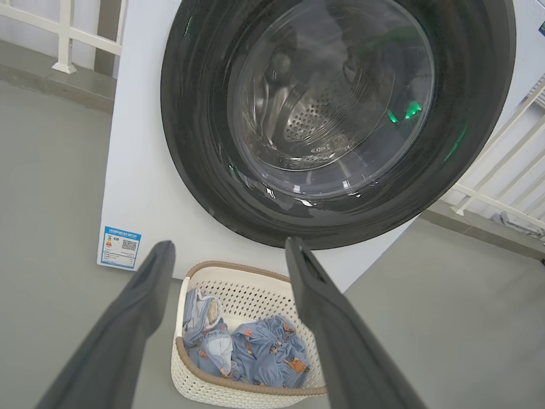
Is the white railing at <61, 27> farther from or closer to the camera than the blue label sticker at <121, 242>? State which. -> Farther
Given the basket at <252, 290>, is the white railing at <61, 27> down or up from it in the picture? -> Up
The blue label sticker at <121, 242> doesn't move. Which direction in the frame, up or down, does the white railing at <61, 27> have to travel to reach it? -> Down
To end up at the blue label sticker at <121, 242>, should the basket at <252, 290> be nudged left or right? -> Left
